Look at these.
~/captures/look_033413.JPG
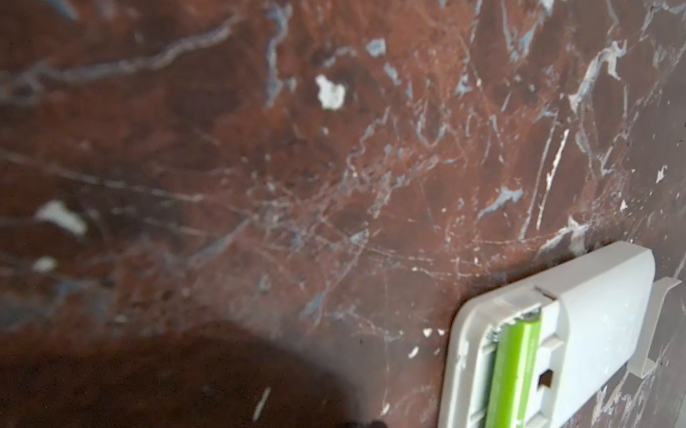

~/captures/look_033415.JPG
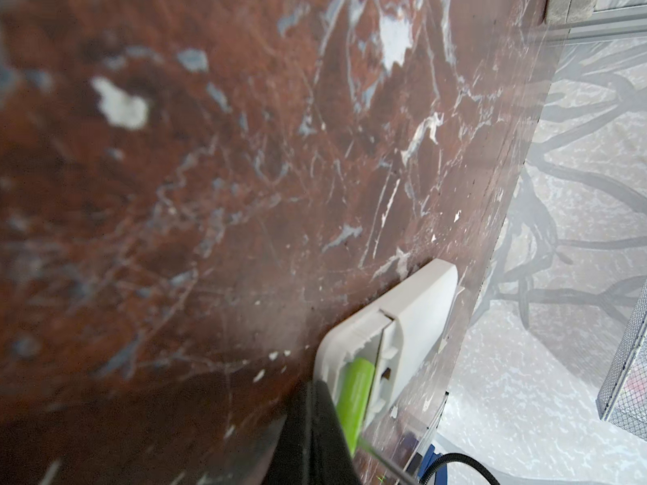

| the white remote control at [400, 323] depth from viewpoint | 0.116 metres |
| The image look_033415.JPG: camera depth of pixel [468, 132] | 0.171 metres |
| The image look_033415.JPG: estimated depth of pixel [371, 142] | 0.087 metres |
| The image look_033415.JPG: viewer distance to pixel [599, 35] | 0.515 metres |
